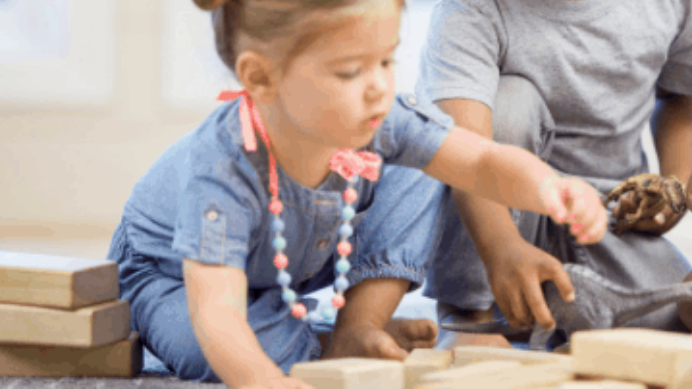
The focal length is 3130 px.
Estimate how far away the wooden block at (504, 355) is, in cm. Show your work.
Edges: (453, 355), (569, 355)
Real size: about 8.7 cm
Size in the image = 569 - 453 = 116 px
Depth = focal length * real size / size in the image = 3130 * 8.7 / 116 = 234.7 cm
